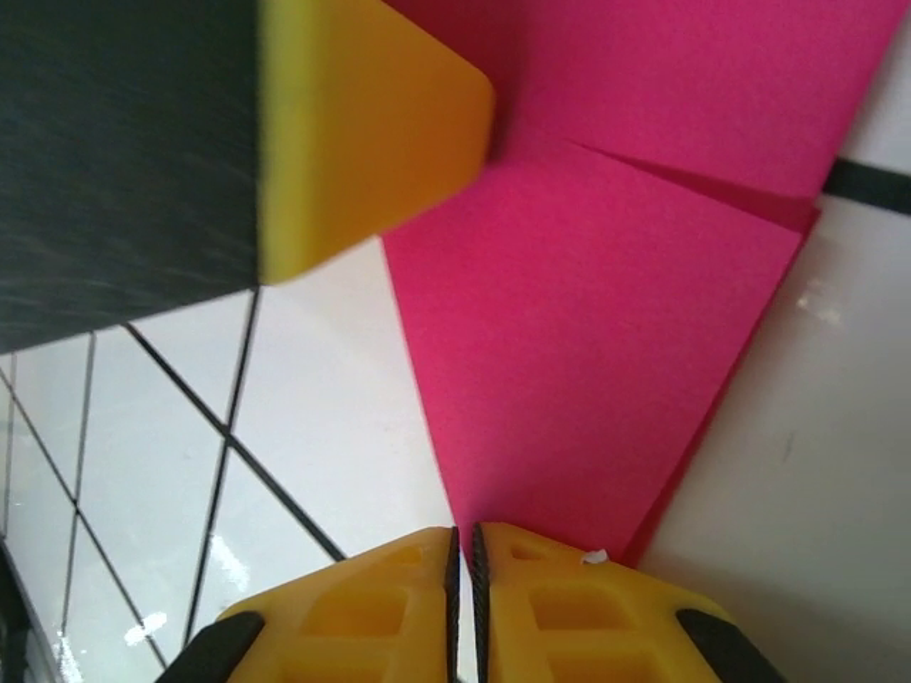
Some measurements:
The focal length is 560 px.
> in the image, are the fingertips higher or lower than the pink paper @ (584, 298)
lower
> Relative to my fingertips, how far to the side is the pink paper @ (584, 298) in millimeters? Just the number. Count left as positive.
-17
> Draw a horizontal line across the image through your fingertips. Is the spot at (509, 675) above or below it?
below
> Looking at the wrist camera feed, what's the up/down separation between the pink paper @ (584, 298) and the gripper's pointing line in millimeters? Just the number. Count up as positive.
42
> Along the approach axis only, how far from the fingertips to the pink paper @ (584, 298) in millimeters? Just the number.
9
